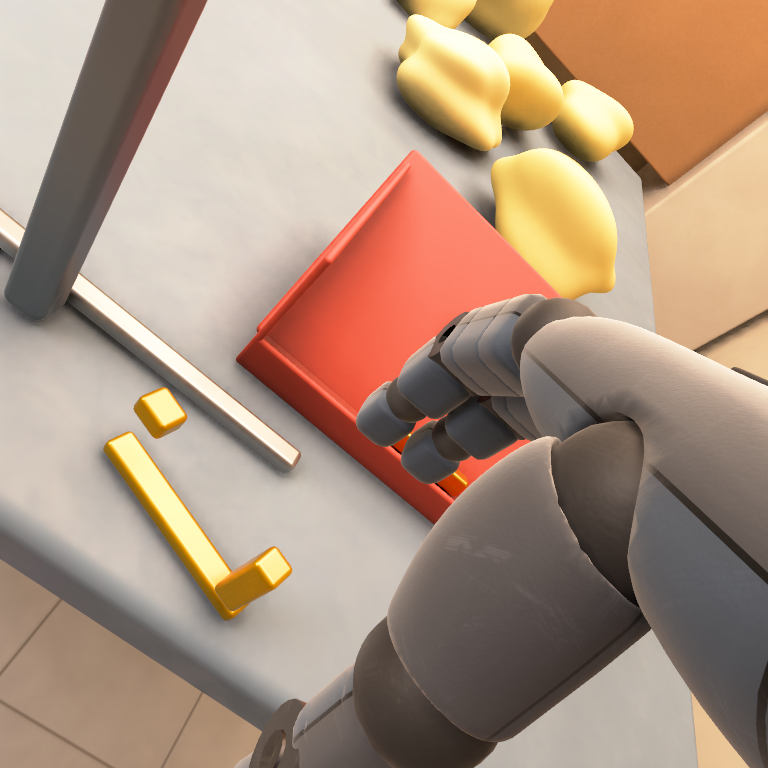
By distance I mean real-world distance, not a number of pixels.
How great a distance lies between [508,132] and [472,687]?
1078mm

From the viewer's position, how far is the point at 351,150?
2.062ft

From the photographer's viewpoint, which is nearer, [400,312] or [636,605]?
[636,605]

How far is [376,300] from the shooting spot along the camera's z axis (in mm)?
429

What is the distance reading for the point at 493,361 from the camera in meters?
0.125

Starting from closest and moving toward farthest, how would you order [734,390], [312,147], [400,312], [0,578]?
[734,390] < [400,312] < [312,147] < [0,578]

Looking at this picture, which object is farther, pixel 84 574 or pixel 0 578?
pixel 0 578

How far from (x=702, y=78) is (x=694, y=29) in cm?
12.4

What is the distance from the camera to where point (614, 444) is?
0.231 feet

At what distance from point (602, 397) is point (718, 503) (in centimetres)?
2.6

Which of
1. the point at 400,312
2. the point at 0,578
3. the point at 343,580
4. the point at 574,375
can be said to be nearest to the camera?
the point at 574,375

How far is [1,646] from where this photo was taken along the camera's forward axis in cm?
92.0

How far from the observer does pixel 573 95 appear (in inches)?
44.76

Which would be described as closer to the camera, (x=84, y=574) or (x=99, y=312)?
(x=84, y=574)

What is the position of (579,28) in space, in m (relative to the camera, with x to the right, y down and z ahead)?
(0.533, -0.969, 1.596)

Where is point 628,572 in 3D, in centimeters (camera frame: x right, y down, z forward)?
(2.8, 2.1, 6.6)

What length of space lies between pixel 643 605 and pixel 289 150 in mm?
560

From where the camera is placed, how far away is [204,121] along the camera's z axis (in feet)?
1.614

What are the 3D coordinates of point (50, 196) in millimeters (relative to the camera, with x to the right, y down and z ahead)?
(-144, -81, 253)

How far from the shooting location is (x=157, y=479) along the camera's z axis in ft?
0.987

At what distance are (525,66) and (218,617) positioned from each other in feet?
2.884

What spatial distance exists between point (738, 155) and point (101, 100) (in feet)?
5.994

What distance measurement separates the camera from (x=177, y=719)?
1.021 m
